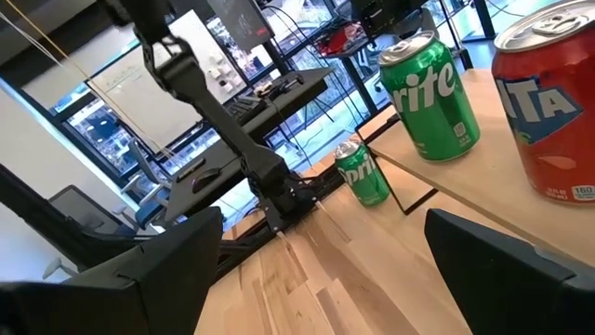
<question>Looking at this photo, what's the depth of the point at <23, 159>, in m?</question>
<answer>2.703m</answer>
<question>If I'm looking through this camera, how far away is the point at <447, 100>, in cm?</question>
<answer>28.3cm</answer>
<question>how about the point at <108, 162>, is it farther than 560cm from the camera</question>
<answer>no</answer>
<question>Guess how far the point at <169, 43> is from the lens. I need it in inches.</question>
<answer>21.0in</answer>
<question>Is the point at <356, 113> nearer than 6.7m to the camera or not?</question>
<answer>yes</answer>
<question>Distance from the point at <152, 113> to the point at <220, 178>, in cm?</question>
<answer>245.0cm</answer>
